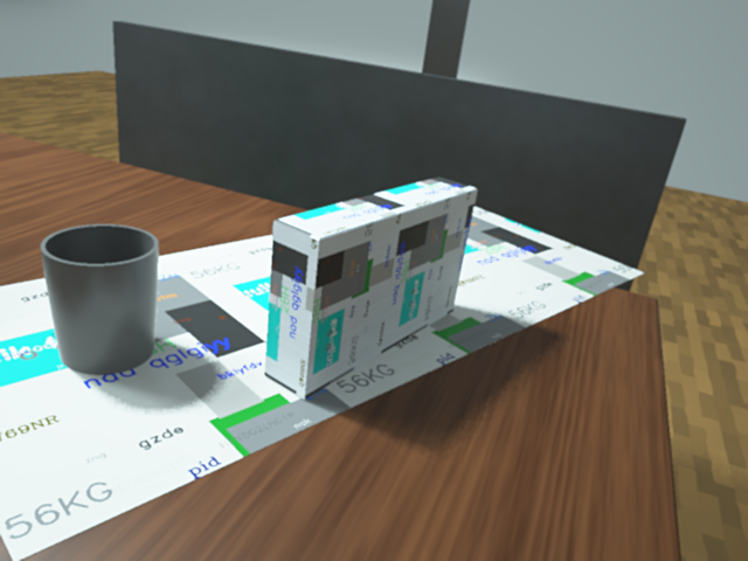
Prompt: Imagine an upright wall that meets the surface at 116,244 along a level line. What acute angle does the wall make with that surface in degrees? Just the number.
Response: 2

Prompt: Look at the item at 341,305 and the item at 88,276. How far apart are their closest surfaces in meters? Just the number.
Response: 0.060

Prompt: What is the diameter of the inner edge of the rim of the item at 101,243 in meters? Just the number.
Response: 0.050

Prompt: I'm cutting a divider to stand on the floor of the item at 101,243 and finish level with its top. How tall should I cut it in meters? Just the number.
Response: 0.061

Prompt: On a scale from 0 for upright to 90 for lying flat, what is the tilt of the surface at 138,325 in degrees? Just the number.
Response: 4

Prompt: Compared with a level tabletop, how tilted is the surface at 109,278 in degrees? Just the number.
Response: 89

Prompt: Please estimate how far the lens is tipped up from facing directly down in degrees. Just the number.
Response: 65

